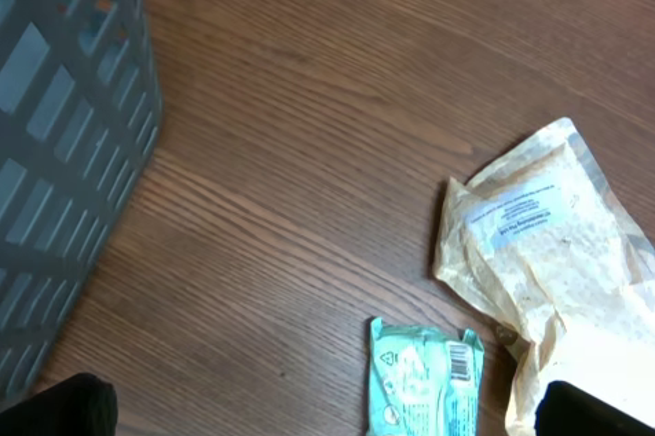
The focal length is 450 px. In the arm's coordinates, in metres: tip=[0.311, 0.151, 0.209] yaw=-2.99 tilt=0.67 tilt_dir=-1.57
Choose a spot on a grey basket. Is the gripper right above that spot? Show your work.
Grey basket: pixel (21, 102)
Where the gripper would land: (280, 355)
Error right in the picture ≈ -0.092 m
Error up in the picture ≈ 0.086 m
Picture right, in the arm's axes = (cos(yaw), sin(yaw)) = (cos(-2.99), sin(-2.99)) = (-0.989, -0.151)
Picture up, in the arm's axes = (-sin(yaw), cos(yaw)) = (0.151, -0.989)
Move = error right × picture right + error up × picture up = -0.092 × (-0.989, -0.151) + 0.086 × (0.151, -0.989) = (0.104, -0.071) m
Target = tip + move = (0.311, 0.151) + (0.104, -0.071) = (0.415, 0.080) m
Length of the move = √(0.104² + (-0.071)²) = 0.126 m
Lined up (within 0.02 m)? 0.126 ≥ 0.02, so no
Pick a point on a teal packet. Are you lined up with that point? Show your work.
Teal packet: pixel (424, 374)
Where the gripper would land: (280, 355)
Error right in the picture ≈ 0.093 m
Error up in the picture ≈ -0.011 m
Picture right, in the arm's axes = (cos(yaw), sin(yaw)) = (cos(-2.99), sin(-2.99)) = (-0.989, -0.151)
Picture up, in the arm's axes = (-sin(yaw), cos(yaw)) = (0.151, -0.989)
Move = error right × picture right + error up × picture up = 0.093 × (-0.989, -0.151) + (-0.011) × (0.151, -0.989) = (-0.094, -0.003) m
Target = tip + move = (0.311, 0.151) + (-0.094, -0.003) = (0.217, 0.148) m
Length of the move = √((-0.094)² + (-0.003)²) = 0.094 m
Lined up (within 0.02 m)? 0.094 ≥ 0.02, so no
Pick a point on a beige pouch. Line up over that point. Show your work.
Beige pouch: pixel (546, 257)
Where the gripper would land: (280, 355)
Error right in the picture ≈ 0.169 m
Error up in the picture ≈ 0.064 m
Picture right, in the arm's axes = (cos(yaw), sin(yaw)) = (cos(-2.99), sin(-2.99)) = (-0.989, -0.151)
Picture up, in the arm's axes = (-sin(yaw), cos(yaw)) = (0.151, -0.989)
Move = error right × picture right + error up × picture up = 0.169 × (-0.989, -0.151) + 0.064 × (0.151, -0.989) = (-0.157, -0.089) m
Target = tip + move = (0.311, 0.151) + (-0.157, -0.089) = (0.154, 0.062) m
Length of the move = √((-0.157)² + (-0.089)²) = 0.180 m
Lined up before the move (within 0.02 m)? 0.180 ≥ 0.02, so no
